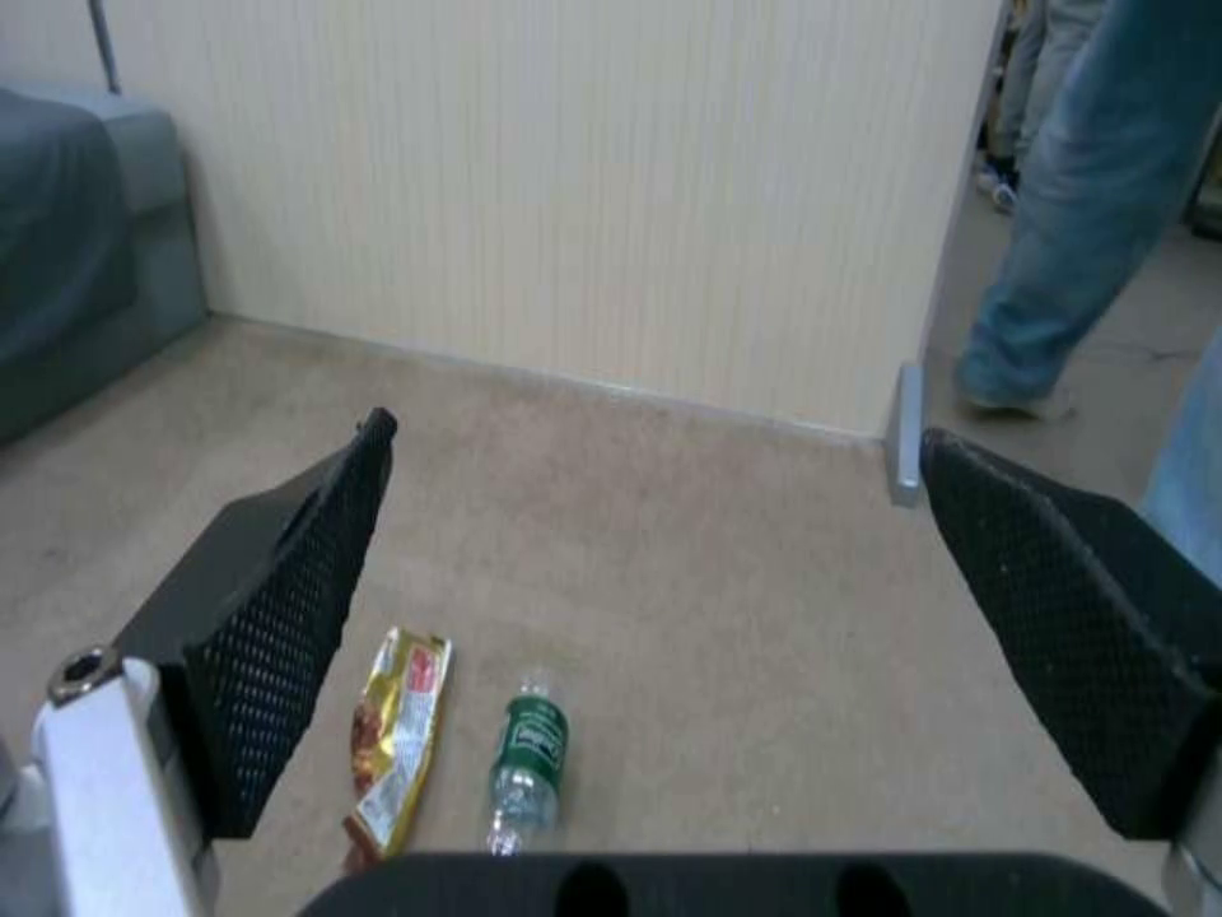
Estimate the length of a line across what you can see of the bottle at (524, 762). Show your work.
True size ≈ 5.4 cm
Edge pixels: (496, 758), (562, 768)
Size in the image = √((562 − 496)² + (768 − 758)²) = 67 px
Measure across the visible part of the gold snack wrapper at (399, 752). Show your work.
True size ≈ 7.0 cm
Edge pixels: (352, 743), (431, 758)
Size in the image = √((431 − 352)² + (758 − 743)²) = 80 px
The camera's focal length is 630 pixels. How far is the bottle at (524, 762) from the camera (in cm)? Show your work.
Depth = focal length × true size / size in the image = 630 × 5.4 / 67 = 50.8 cm
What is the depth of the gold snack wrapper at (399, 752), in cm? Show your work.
Depth = focal length × true size / size in the image = 630 × 7.0 / 80 = 55.1 cm
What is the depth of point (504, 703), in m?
0.615
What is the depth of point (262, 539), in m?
0.089
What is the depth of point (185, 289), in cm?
109.7
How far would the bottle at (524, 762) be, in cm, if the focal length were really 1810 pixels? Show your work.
Depth = focal length × true size / size in the image = 1810 × 5.4 / 67 = 145.9 cm
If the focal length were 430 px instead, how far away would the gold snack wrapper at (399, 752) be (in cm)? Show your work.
Depth = focal length × true size / size in the image = 430 × 7.0 / 80 = 37.6 cm
